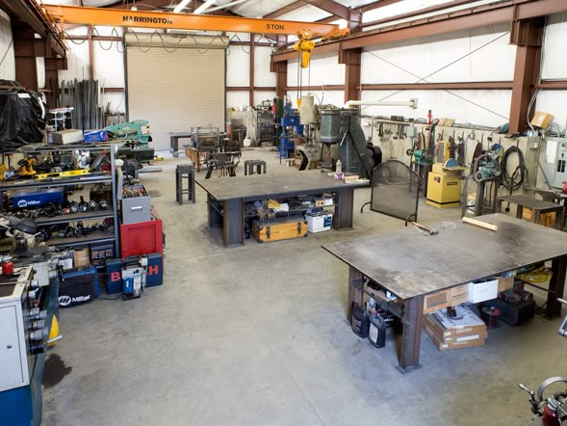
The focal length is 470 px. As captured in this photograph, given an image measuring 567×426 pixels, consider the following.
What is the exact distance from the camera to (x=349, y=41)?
11.0 meters

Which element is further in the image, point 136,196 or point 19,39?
point 19,39

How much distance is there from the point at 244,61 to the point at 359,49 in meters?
5.58

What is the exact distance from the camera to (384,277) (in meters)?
3.16

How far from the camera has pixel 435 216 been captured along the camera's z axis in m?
7.37

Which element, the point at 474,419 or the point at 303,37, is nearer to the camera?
the point at 474,419

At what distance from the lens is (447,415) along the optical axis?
9.19 feet

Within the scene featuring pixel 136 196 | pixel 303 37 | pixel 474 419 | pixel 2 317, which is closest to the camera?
pixel 2 317

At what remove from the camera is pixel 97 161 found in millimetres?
4912

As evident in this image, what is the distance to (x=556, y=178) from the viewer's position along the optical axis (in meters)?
6.67

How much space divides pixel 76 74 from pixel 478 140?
11.4 meters

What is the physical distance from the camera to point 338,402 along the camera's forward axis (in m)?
2.95

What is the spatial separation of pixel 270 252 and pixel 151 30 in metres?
11.2

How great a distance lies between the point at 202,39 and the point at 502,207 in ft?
35.7

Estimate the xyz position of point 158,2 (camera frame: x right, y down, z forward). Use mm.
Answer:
(-3615, -6095, 13677)

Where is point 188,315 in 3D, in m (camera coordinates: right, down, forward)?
(-0.83, 0.90, 4.13)

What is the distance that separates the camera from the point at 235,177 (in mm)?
6892

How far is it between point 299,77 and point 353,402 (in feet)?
44.4

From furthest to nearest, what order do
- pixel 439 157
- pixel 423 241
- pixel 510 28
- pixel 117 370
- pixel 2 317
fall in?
pixel 439 157 > pixel 510 28 > pixel 423 241 > pixel 117 370 > pixel 2 317

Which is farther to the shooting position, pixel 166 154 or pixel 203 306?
pixel 166 154

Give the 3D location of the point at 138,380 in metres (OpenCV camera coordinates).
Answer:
(-0.98, 1.13, 3.20)

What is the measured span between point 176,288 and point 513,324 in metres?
3.13

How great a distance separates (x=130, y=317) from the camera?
410 cm
